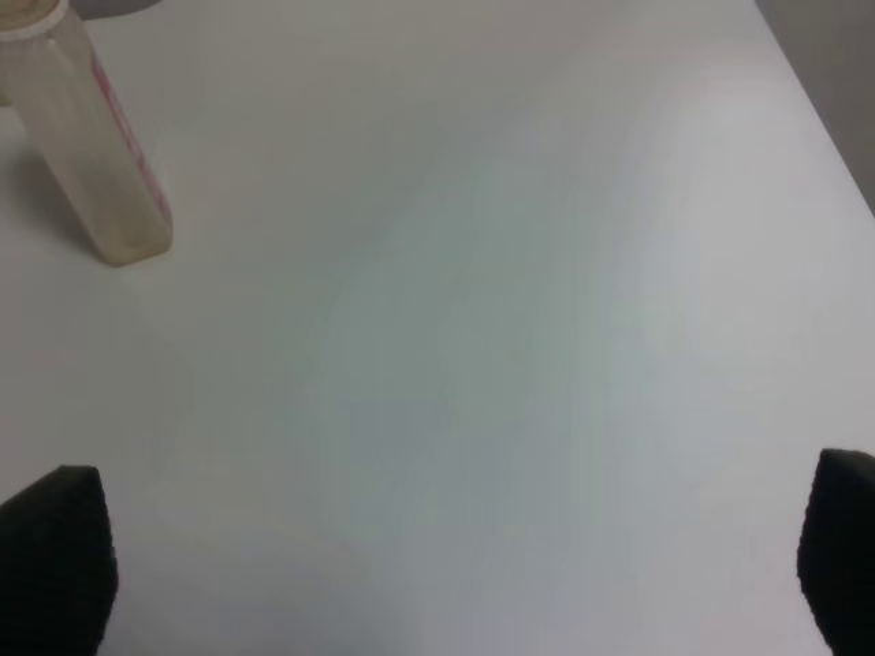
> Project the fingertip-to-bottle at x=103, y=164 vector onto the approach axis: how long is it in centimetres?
Approx. 28.5 centimeters.
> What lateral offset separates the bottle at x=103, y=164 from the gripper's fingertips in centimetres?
Approximately 15.6 centimeters to the left.
